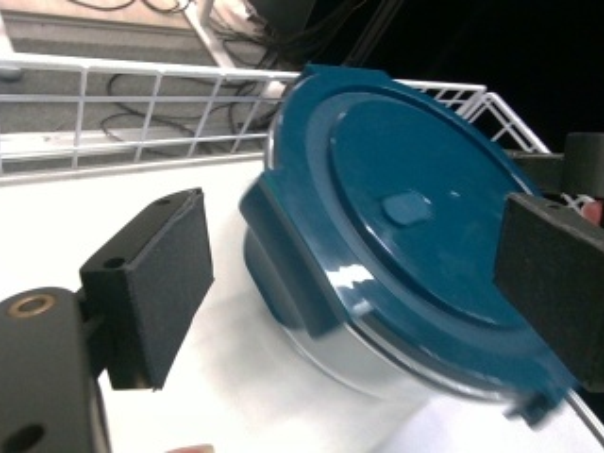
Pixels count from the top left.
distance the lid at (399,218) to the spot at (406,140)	54 millimetres.
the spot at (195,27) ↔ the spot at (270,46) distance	366 millimetres.
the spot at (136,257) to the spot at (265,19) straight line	2392 millimetres.
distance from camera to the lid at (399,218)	135 millimetres.
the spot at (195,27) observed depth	1829 millimetres.
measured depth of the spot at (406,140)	175 millimetres.
